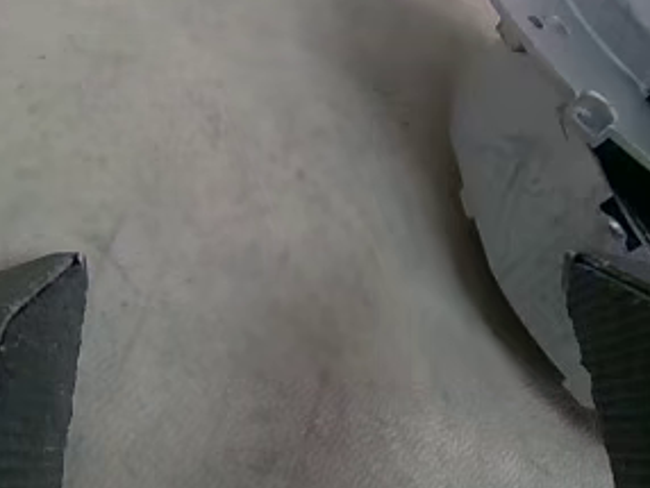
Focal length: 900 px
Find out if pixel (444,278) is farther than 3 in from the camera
yes
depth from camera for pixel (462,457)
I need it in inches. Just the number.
4.8
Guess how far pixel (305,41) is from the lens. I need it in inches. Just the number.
6.0
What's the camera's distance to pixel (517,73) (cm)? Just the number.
14.7
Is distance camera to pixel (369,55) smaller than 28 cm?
yes
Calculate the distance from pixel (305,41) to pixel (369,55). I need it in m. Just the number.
0.014
